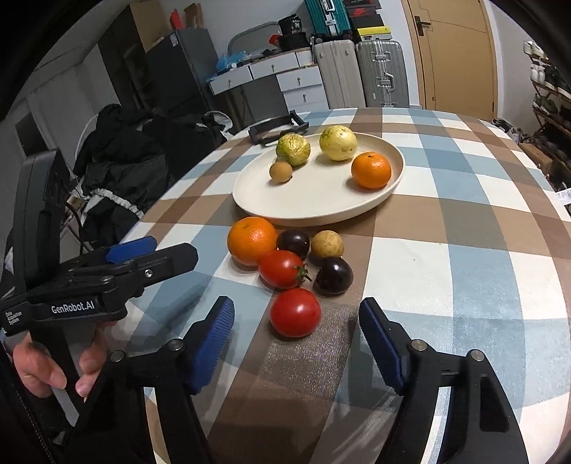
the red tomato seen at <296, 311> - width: 3.0 centimeters
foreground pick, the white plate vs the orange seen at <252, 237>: the orange
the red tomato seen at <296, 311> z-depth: 12.1 centimeters
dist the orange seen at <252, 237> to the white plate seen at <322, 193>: 10.2 centimeters
